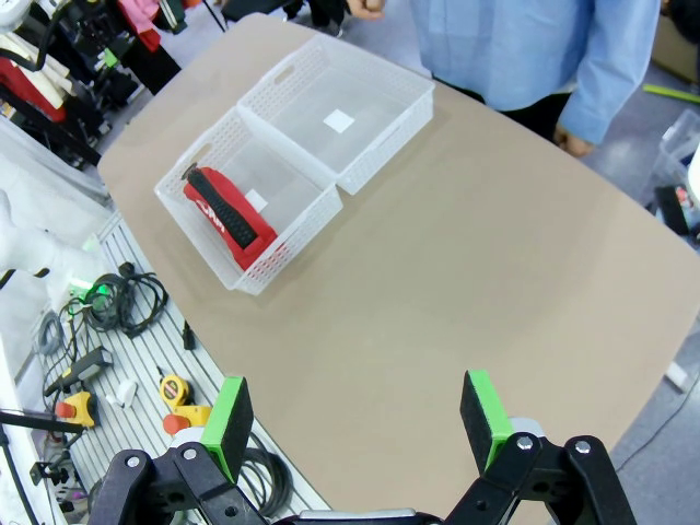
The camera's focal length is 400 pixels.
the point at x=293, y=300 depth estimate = 57.5 cm
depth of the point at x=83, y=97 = 227.1 cm
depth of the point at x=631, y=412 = 38.7 cm
